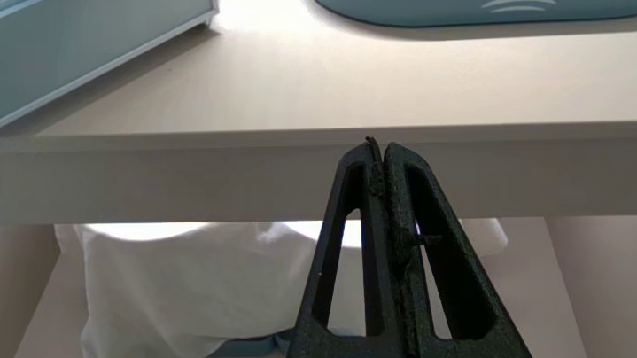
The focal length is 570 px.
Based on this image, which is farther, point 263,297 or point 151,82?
point 263,297

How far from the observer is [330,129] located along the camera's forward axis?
38.3 cm

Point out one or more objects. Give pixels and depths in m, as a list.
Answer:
- table (438, 95): 0.400 m

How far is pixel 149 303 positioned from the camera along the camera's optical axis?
0.718 m

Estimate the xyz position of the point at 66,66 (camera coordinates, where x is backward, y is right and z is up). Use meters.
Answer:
(-0.405, -0.174, 0.078)

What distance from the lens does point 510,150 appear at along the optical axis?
15.40 inches

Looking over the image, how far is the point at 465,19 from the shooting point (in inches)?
17.97

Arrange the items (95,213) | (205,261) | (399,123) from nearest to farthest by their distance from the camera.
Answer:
(399,123) < (95,213) < (205,261)

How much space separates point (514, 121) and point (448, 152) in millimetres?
47

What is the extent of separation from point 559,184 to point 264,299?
0.402 meters

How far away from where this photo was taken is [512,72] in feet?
1.356

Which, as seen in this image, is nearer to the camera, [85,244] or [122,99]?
[122,99]

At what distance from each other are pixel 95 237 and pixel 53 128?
0.300 meters

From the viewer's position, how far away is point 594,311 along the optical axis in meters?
0.750

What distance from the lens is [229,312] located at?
72.8 centimetres

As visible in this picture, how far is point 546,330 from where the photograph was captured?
81.2 centimetres

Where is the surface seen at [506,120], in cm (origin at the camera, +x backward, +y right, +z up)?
(-37.7, 12.3, 3.9)
